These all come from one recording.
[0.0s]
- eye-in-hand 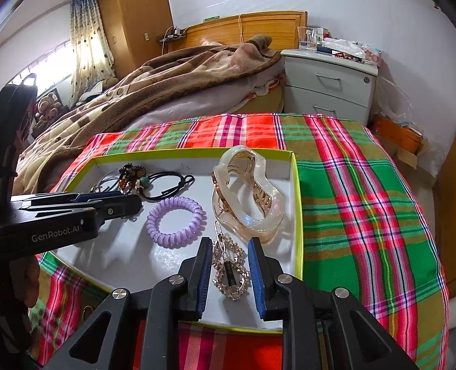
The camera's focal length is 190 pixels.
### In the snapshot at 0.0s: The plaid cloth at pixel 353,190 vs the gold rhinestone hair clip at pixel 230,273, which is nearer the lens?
gold rhinestone hair clip

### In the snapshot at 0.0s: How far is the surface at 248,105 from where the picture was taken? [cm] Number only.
67.8

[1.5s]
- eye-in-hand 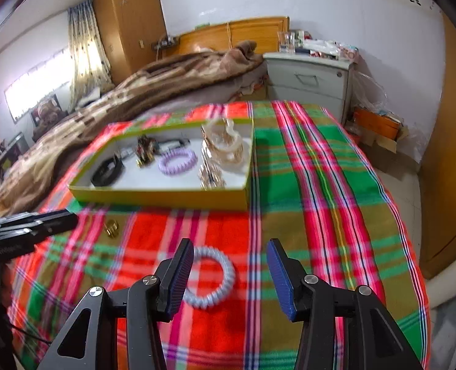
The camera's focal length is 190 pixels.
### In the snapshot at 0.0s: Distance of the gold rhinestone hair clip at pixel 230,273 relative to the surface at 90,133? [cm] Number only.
54.1

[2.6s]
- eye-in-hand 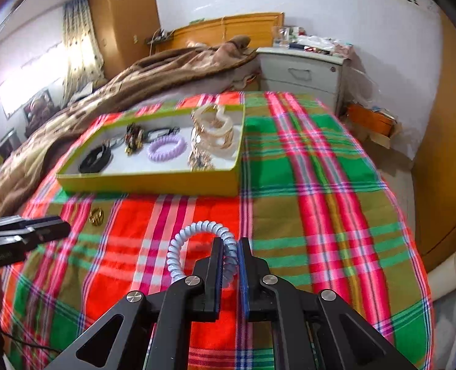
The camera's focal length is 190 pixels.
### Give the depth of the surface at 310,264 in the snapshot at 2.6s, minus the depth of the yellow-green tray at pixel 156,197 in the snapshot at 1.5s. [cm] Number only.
-6.4

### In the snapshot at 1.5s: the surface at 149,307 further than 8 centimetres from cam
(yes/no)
No

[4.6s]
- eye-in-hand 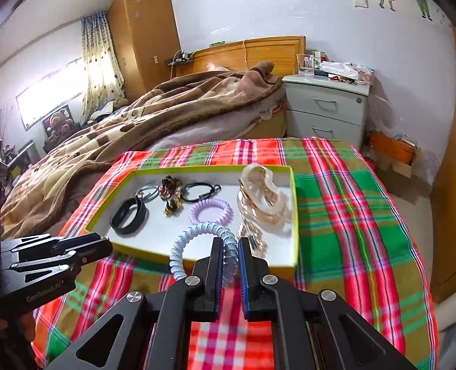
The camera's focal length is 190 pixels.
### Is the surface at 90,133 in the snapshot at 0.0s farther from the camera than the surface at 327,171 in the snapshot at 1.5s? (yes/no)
Yes

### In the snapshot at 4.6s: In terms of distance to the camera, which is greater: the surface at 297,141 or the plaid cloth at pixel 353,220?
surface at 297,141

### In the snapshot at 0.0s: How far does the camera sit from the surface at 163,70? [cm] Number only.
102.0

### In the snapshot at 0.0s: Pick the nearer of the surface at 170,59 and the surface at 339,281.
surface at 339,281

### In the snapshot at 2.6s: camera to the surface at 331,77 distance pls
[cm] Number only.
60.9

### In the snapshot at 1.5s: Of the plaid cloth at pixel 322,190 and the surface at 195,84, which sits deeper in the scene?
surface at 195,84

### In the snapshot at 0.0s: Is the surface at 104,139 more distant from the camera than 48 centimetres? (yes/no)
No

